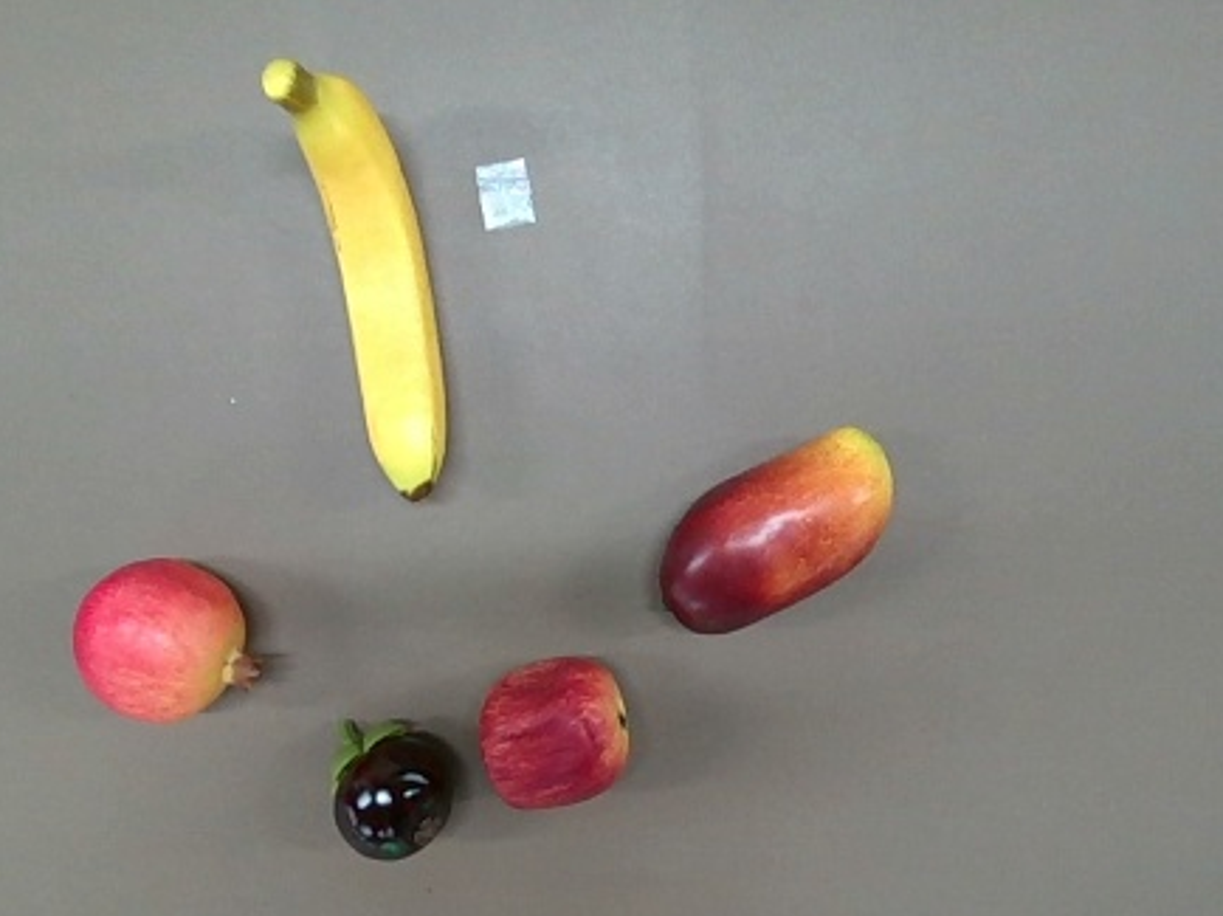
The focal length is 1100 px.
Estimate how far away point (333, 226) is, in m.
0.485
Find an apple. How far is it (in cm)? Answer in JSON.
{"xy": [553, 717], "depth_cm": 50.1}
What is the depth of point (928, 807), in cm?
56.7
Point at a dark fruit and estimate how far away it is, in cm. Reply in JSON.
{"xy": [395, 768], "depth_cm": 52.6}
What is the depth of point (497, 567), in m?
0.551
